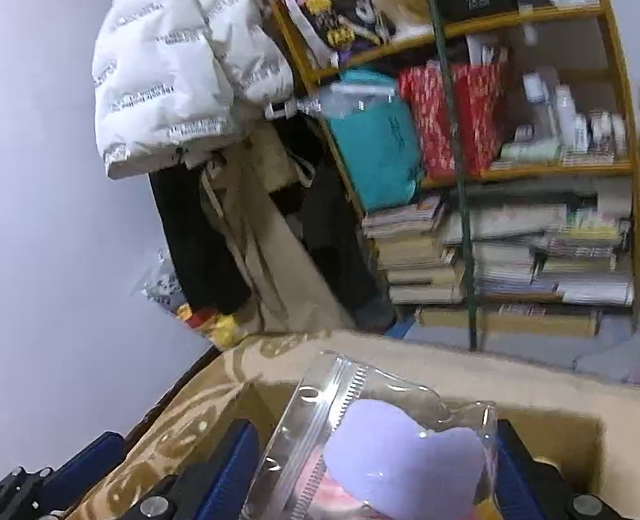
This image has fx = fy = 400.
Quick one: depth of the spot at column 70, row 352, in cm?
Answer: 101.3 cm
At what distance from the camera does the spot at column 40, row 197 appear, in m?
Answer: 0.959 m
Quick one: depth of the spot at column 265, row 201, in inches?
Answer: 41.2 in
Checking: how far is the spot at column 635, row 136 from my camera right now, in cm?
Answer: 55.4 cm
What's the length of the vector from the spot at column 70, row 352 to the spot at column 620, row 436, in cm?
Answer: 127.5 cm
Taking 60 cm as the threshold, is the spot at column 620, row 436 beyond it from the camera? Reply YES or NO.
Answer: NO
